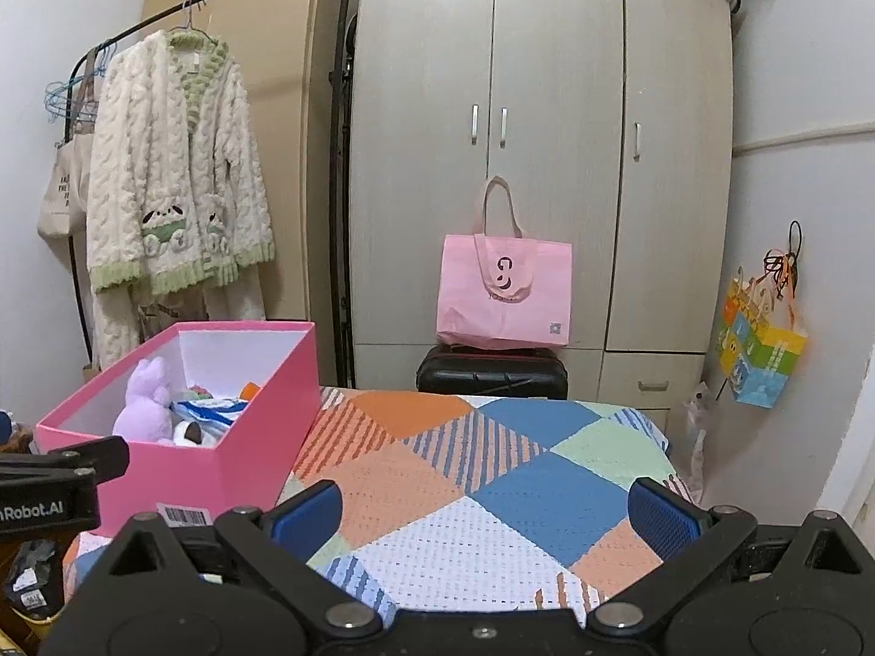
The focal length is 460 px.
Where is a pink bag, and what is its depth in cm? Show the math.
Pixel: (504, 291)
Edges: (442, 260), (571, 267)
Apparent size = sqrt((571 - 442)**2 + (267 - 260)**2) = 129 px
Actual size ~ 31.4 cm
Distance = focal length * actual size / apparent size = 460 * 31.4 / 129 = 112.0 cm
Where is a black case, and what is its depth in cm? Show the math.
Pixel: (450, 368)
Edges: (418, 367), (567, 375)
Apparent size = sqrt((567 - 418)**2 + (375 - 367)**2) = 149 px
Actual size ~ 35.5 cm
Distance = focal length * actual size / apparent size = 460 * 35.5 / 149 = 109.6 cm
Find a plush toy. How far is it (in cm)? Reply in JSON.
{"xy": [144, 421], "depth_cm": 31.2}
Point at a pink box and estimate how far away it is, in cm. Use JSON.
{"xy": [219, 357], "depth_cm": 52.2}
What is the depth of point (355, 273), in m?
1.157
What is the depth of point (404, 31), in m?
0.901
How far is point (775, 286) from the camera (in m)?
0.875
